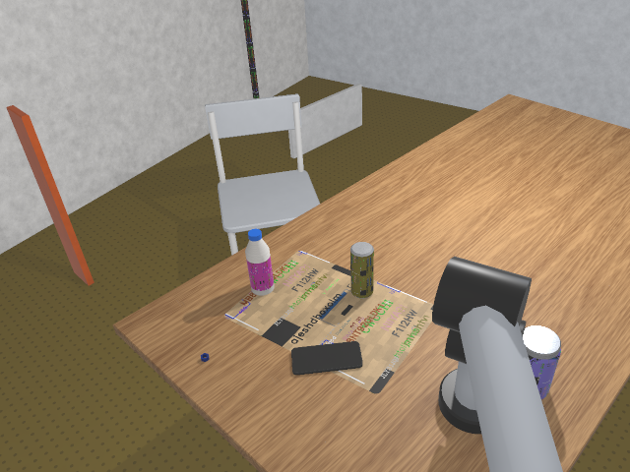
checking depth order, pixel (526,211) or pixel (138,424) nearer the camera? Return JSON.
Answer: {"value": "pixel (526,211)"}
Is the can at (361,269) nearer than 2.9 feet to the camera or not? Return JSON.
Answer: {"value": false}
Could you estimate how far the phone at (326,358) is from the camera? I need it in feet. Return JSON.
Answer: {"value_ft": 3.8}
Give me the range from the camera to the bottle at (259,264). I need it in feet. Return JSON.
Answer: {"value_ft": 4.2}
